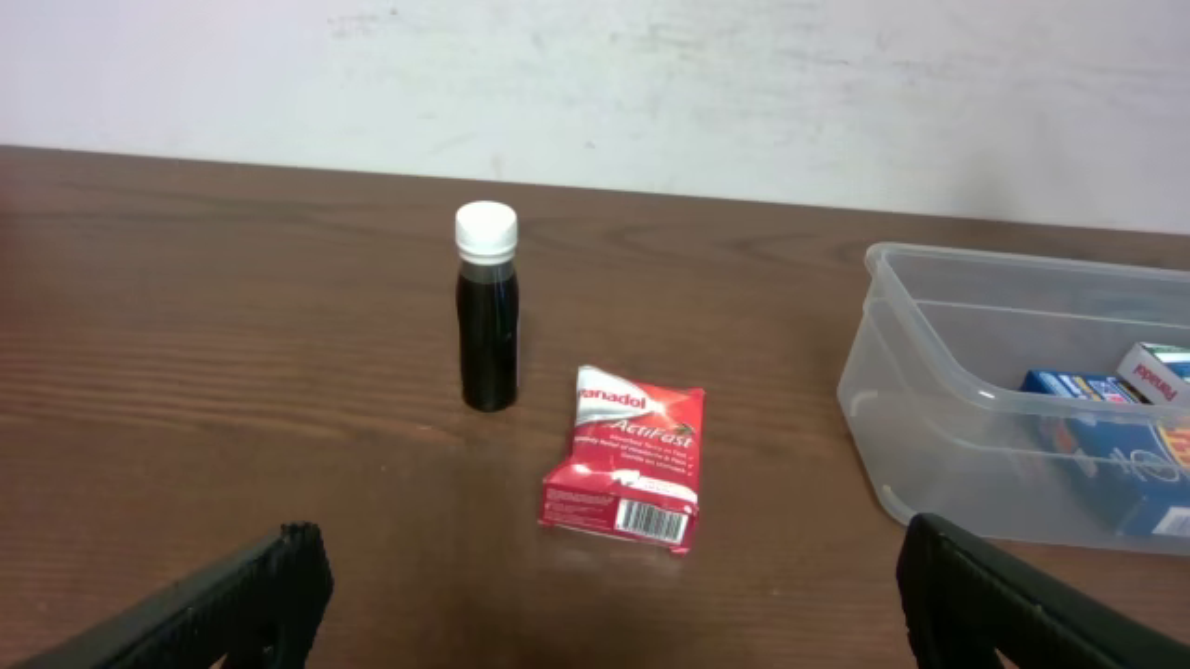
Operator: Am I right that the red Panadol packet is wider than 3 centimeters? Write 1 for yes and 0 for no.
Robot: 1
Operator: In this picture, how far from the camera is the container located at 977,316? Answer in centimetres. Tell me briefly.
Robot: From the lens, the container located at 977,316 is about 33.6 centimeters away.
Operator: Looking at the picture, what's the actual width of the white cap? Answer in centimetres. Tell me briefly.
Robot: The white cap measures 2.8 centimeters across.
